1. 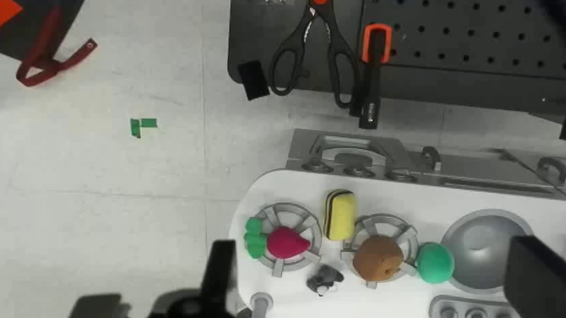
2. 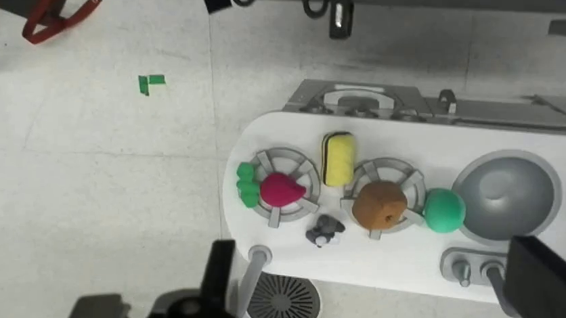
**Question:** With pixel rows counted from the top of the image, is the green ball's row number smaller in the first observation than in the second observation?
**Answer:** no

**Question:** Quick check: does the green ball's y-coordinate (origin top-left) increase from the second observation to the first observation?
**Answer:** yes

